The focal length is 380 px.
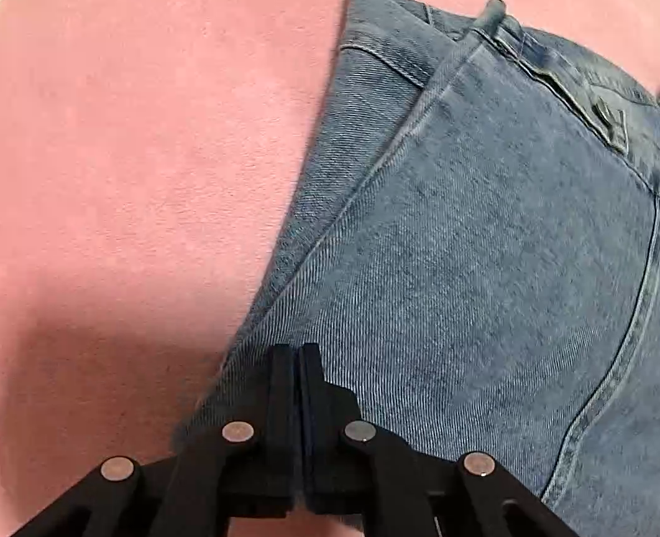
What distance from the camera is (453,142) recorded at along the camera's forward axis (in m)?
0.162

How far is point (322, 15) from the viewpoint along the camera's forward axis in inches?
7.33

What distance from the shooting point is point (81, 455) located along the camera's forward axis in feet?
0.401

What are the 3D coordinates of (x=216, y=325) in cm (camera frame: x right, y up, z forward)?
(-4.4, -2.2, 14.4)

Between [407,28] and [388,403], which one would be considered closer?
[388,403]

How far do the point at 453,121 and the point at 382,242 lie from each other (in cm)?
7.3

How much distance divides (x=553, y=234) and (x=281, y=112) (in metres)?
0.142

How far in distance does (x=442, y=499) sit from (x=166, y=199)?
148 mm

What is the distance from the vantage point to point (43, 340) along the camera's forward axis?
0.129 m

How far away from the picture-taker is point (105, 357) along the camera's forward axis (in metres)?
0.134

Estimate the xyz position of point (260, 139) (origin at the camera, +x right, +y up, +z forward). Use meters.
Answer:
(-0.030, 0.059, 0.164)

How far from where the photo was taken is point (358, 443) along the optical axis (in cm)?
7.1

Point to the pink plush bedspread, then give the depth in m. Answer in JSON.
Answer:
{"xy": [37, 212], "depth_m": 0.139}

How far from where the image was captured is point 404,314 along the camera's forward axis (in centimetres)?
13.9

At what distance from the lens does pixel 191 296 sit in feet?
0.476

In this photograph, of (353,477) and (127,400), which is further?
(127,400)

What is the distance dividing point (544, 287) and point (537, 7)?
0.251 m

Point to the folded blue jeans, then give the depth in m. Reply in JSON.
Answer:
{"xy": [503, 274], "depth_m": 0.151}
